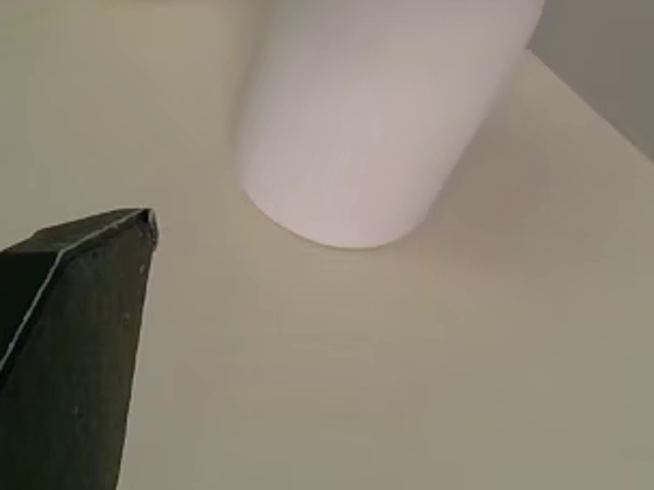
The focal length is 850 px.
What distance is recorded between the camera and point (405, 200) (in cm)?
27.9

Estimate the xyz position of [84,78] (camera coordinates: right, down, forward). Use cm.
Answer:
(-9.1, -6.3, 31.8)

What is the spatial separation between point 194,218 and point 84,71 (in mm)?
76

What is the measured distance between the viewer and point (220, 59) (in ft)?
1.13

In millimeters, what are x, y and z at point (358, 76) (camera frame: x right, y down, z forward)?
(9, -49, 241)

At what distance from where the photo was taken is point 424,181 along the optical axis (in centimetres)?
27.1

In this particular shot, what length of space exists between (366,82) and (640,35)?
10.72 inches

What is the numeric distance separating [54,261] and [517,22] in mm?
180

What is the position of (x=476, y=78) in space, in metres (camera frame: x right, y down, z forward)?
(0.042, -0.047, 0.235)

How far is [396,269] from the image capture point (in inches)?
12.30

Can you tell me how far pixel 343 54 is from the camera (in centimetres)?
23.9

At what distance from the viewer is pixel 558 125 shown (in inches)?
15.05

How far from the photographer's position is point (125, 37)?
0.34 meters

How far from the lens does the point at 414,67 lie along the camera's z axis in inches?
9.13

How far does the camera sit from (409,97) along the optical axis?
0.782ft

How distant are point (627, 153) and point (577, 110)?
0.03 m
